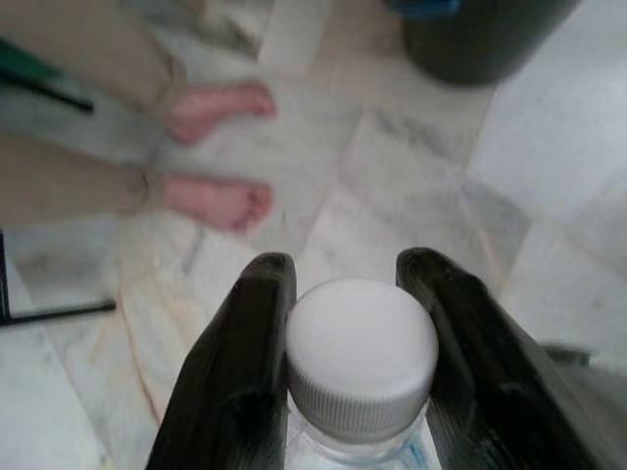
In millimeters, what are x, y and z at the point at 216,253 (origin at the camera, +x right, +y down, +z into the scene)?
(-189, 42, 744)

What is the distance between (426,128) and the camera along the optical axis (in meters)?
0.682

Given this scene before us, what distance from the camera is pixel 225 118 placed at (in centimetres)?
76.8

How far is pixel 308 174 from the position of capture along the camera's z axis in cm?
71.8

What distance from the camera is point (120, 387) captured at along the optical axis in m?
0.780

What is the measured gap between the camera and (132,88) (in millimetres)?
564

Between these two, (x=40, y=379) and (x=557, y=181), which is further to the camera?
(x=40, y=379)

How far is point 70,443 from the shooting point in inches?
31.65

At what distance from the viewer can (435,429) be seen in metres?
0.076

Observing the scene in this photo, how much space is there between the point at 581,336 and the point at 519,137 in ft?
1.074

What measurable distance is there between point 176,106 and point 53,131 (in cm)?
41.4

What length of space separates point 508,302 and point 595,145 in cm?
28.8

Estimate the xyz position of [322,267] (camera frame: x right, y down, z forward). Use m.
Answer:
(0.011, 0.065, 0.694)

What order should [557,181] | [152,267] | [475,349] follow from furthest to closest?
[152,267]
[557,181]
[475,349]

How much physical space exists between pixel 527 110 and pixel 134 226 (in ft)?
2.493

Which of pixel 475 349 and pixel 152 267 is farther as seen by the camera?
pixel 152 267

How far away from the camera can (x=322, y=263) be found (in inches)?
27.35

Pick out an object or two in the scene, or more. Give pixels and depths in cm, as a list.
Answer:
- bottle [361, 363]: 6.7 cm
